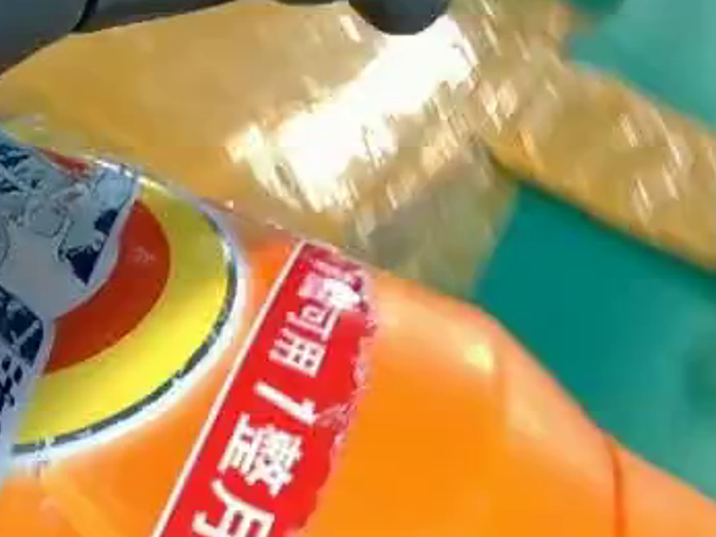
From this vantage point, how far off is the spot at pixel x=690, y=440, in cm? No need to be exact.
Answer:
roughly 24 centimeters
Say which is nearer to the lens: the spot at pixel x=568, y=102 or the spot at pixel x=611, y=409.
Answer:
the spot at pixel x=611, y=409
How far is the spot at pixel x=514, y=44 from where the picture was taken, in cm? No need to be exact.
Answer:
roughly 36 centimeters
From the viewpoint of this shot, is the spot at pixel x=485, y=172 under 54 centimeters away? Yes or no?
Answer:
yes
Could you estimate how far the spot at pixel x=481, y=116 is from the camera, in cm? No need to be exact.
Answer:
roughly 32 centimeters
Estimate, in the real 3D scene, the distance from the spot at pixel x=712, y=337 to the spot at pixel x=690, y=440. I need it in cm. No need to be exact.
Answer:
roughly 5 centimeters
Using depth, how far is the spot at pixel x=481, y=116 from the spot at pixel x=568, y=102, in cm? No need to be exact.
Answer:
roughly 4 centimeters
Could you estimate how far the spot at pixel x=712, y=337 is from the camera, in cm? No need to be exact.
Answer:
roughly 28 centimeters
